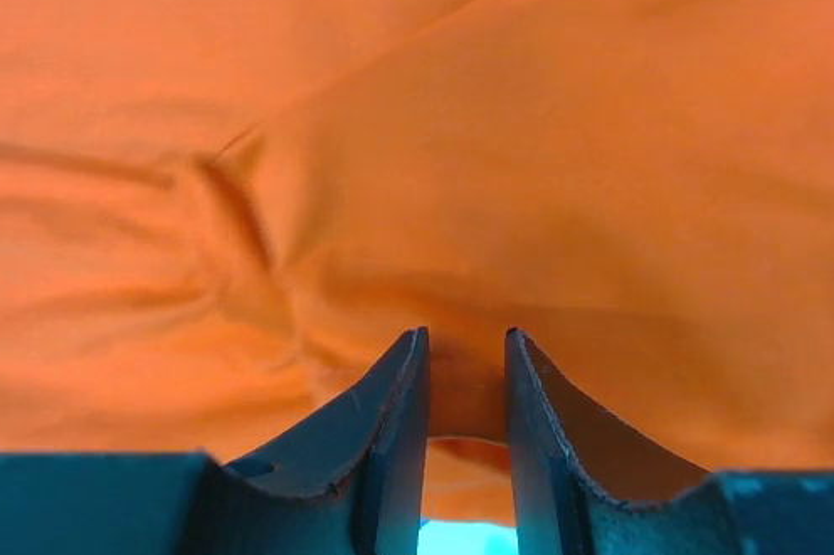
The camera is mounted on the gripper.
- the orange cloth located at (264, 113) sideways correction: 5 cm left
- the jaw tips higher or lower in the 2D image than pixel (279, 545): higher
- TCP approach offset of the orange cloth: 6 cm
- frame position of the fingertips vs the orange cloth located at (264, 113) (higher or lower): lower
